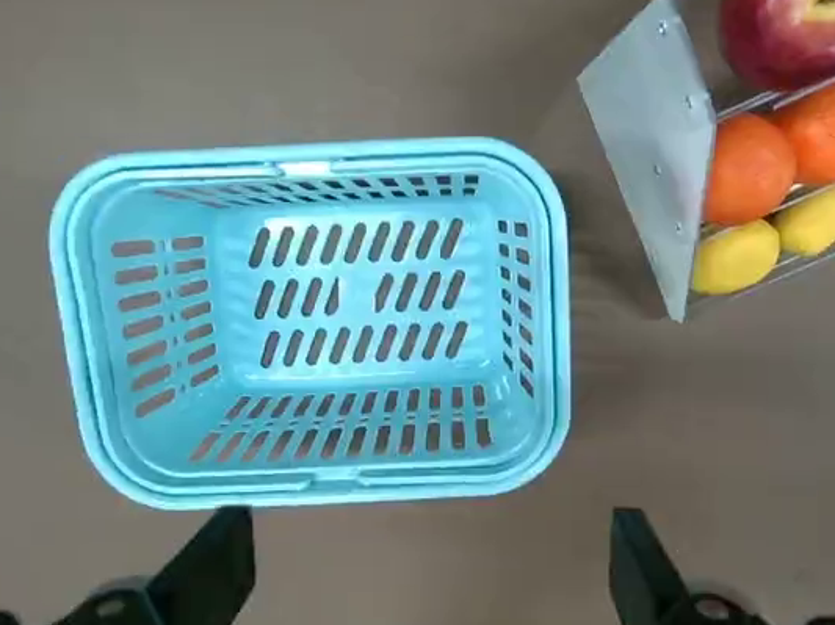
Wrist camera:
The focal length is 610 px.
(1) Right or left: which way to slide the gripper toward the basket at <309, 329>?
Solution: left
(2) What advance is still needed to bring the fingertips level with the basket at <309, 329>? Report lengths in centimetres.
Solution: 41.1
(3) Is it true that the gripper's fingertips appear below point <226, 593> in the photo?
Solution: no
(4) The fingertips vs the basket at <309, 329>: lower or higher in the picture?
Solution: lower
